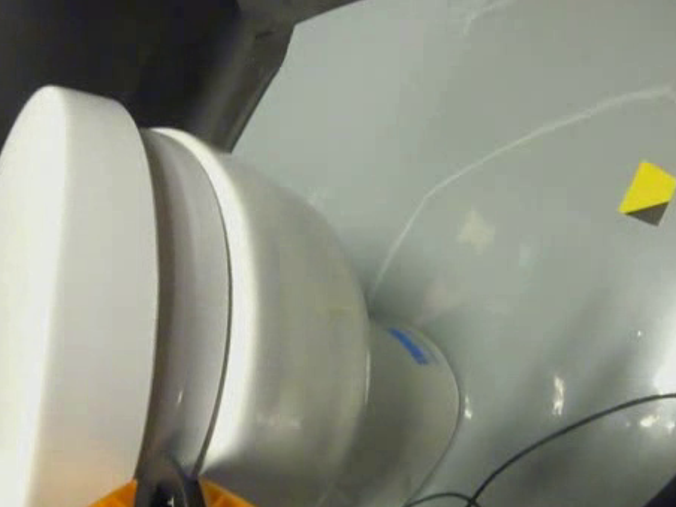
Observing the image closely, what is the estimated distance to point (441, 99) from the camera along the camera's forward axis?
58.2cm

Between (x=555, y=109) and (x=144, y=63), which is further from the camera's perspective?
(x=144, y=63)

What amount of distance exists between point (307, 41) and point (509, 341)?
2.168ft

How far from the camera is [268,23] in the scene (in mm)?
890

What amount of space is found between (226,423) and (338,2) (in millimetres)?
892

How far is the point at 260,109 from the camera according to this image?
0.837m

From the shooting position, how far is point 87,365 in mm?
122

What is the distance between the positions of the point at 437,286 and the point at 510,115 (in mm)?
232

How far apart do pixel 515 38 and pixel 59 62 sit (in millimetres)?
674

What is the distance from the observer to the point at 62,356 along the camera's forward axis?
0.118 meters

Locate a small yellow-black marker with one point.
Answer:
(648,190)

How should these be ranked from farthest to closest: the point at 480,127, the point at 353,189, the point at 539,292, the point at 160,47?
the point at 160,47
the point at 353,189
the point at 480,127
the point at 539,292

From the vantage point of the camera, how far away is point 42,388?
113 mm

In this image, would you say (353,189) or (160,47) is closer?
(353,189)

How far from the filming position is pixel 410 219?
1.864 feet

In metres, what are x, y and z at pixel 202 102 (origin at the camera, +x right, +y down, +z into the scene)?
(-0.237, -0.332, 0.864)

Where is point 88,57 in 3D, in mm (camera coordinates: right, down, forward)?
(-378, -386, 676)

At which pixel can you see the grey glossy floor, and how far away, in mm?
(549, 180), 462 mm

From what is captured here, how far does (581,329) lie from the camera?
398mm
